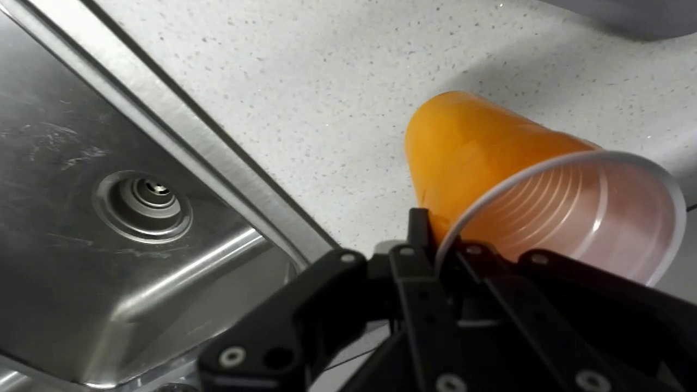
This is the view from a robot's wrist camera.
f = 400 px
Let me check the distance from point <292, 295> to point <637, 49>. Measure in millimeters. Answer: 309 mm
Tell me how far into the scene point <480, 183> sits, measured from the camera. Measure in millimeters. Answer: 140 mm
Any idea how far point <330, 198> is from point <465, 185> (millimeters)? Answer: 212 mm
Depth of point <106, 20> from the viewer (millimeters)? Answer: 260 mm
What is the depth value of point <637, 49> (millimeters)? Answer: 282 mm
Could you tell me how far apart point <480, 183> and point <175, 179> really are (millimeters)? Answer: 287 mm
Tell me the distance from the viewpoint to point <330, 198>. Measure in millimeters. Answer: 350 mm
